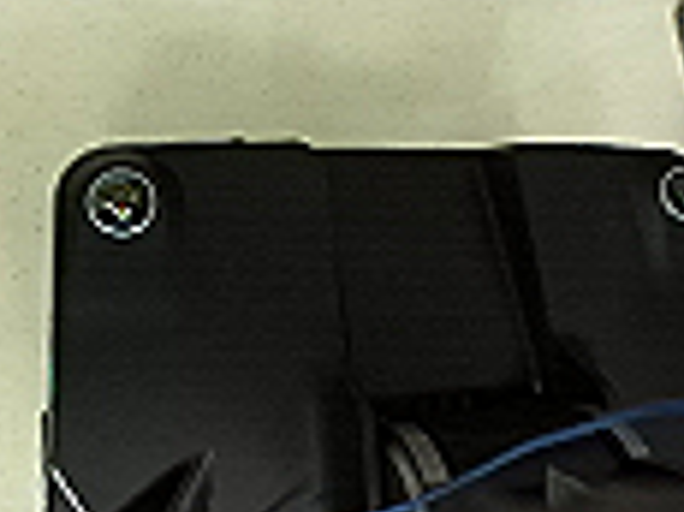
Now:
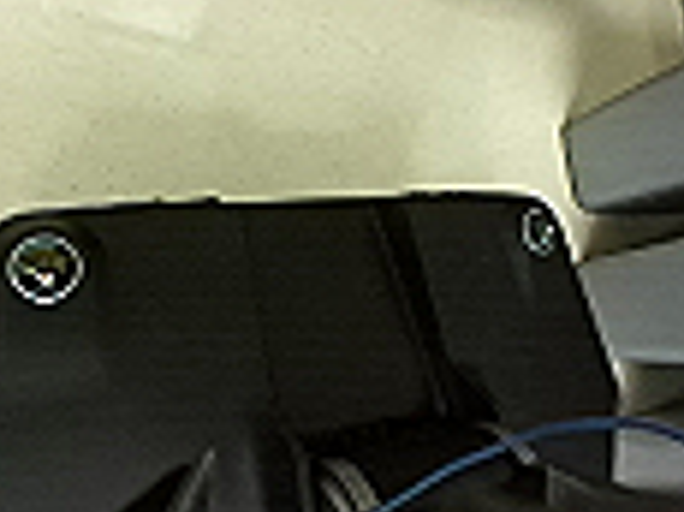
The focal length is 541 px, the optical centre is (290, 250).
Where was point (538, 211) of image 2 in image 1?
[682, 169]
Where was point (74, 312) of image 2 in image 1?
[147, 247]
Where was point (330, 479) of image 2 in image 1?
[396, 444]
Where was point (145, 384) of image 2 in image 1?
[213, 326]
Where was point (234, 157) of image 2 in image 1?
[331, 105]
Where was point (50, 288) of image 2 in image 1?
[126, 223]
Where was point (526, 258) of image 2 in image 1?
[661, 223]
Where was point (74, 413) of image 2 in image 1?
[142, 349]
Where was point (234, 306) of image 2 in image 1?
[310, 254]
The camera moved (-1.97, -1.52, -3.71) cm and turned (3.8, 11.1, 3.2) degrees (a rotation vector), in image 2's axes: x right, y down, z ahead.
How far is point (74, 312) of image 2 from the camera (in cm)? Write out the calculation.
Same point in image 1: (147, 247)
Lens distortion: small
With the camera's turn undone = (147, 247) rotated by (-3.8, -11.1, -3.2) degrees = (28, 296)
Disparity in x = 28 − 74 = -46 px
Pixels from centre = 28 − 290 = -262 px
Depth = (focal length × move right − pixels from centre × move ahead) ÷ disparity = (541 × (-1.97) − (-262) × (-3.71)) ÷ (-46) = (-1065.77 − 972.02) ÷ (-46) = -2037.79 ÷ (-46) = 44.3 cm
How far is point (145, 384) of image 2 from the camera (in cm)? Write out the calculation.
Same point in image 1: (213, 326)
Lens distortion: small
With the camera's turn undone = (213, 326) rotated by (-3.8, -11.1, -3.2) degrees = (106, 375)
Disparity in x = 106 − 145 = -39 px
Pixels from centre = 106 − 290 = -184 px
Depth = (focal length × move right − pixels from centre × move ahead) ÷ disparity = (541 × (-1.97) − (-184) × (-3.71)) ÷ (-39) = (-1065.77 − 682.64) ÷ (-39) = -1748.41 ÷ (-39) = 44.8 cm
